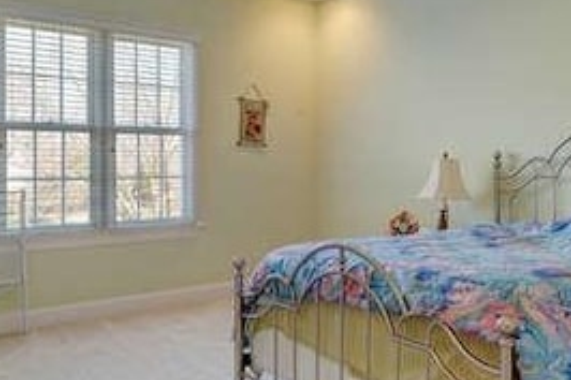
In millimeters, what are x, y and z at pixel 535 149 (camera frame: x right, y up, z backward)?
(1670, 272, -4290)

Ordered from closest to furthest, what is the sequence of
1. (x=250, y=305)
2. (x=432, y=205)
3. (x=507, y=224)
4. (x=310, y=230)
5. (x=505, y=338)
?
1. (x=505, y=338)
2. (x=250, y=305)
3. (x=507, y=224)
4. (x=432, y=205)
5. (x=310, y=230)

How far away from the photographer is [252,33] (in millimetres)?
5677

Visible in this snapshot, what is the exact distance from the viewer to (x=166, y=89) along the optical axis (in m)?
5.33

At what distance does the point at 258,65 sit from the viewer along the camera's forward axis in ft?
18.8

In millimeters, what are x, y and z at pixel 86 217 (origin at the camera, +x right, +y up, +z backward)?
(-1416, -196, -5009)

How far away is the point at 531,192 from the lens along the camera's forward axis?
4311mm

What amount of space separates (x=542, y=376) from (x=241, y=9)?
4.36 meters

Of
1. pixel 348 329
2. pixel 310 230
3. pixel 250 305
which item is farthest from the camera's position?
pixel 310 230

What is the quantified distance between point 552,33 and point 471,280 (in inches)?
101

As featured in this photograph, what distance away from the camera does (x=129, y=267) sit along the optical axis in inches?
204

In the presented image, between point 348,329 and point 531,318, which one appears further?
point 348,329

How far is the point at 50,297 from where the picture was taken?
4864mm

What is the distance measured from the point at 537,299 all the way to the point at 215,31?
3977 millimetres

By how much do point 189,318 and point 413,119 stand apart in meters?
2.27

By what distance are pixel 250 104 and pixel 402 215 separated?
1724mm

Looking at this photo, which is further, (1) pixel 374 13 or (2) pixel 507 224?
(1) pixel 374 13

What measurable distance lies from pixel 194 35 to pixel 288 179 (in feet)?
4.91

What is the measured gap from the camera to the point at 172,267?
5.38m

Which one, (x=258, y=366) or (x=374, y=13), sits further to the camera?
(x=374, y=13)

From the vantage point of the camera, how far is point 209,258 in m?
5.57

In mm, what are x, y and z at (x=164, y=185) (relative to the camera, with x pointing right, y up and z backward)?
(-933, 39, -5364)

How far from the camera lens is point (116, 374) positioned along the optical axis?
3.79 meters
